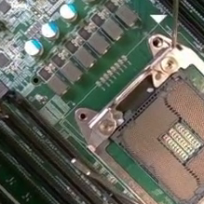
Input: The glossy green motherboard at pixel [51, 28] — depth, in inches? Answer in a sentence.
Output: In this image, the depth of the glossy green motherboard at pixel [51, 28] is roughly 7.6 in.
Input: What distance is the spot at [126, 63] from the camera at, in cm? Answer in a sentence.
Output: The distance between the lens and the spot at [126, 63] is 20.2 cm.
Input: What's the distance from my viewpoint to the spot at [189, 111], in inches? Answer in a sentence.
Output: Measured from the camera, the spot at [189, 111] is 8.0 in away.
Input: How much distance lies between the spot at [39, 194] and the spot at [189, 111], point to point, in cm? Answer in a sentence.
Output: The distance of the spot at [39, 194] from the spot at [189, 111] is about 9.3 cm.
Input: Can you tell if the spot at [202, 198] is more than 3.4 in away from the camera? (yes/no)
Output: Yes
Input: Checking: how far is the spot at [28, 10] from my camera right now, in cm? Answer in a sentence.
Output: From the lens, the spot at [28, 10] is about 20.1 cm away.
